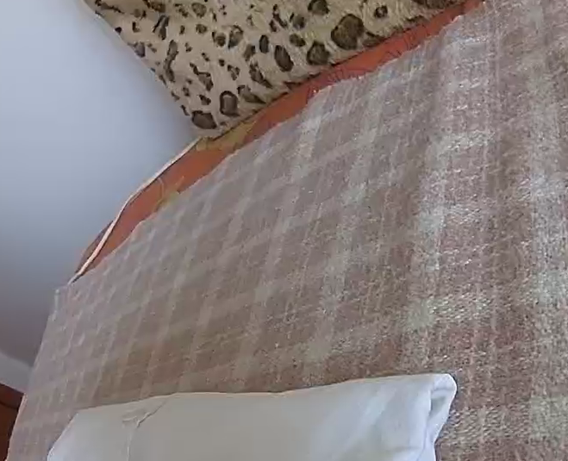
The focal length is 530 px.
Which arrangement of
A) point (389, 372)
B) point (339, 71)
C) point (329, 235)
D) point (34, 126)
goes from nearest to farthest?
1. point (389, 372)
2. point (329, 235)
3. point (339, 71)
4. point (34, 126)

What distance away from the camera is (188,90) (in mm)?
446

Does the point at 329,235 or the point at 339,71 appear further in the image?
the point at 339,71

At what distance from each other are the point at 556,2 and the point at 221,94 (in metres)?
0.271

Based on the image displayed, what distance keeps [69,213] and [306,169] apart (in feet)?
1.972

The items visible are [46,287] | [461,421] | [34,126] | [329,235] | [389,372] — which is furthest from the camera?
[46,287]

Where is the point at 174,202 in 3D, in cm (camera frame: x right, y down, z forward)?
(-9.2, -2.6, 44.7)

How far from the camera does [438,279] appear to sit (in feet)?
0.559

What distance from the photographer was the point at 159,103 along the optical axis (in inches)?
22.86

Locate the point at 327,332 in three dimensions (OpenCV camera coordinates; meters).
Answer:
(0.017, 0.039, 0.201)

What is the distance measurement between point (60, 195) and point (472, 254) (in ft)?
2.334

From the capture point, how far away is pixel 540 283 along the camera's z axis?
0.460 feet

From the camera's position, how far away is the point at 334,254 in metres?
0.227

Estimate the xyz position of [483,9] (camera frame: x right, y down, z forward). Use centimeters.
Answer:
(10.0, -12.5, 25.8)

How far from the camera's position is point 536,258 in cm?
14.6

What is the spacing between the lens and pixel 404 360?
0.162 meters

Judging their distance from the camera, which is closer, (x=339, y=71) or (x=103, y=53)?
(x=339, y=71)

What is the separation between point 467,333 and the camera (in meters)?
0.150

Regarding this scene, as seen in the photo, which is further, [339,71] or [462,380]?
[339,71]

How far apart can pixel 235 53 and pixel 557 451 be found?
36.4cm

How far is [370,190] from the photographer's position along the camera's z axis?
9.26 inches

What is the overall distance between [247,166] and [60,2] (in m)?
0.315

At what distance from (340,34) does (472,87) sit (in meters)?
0.143
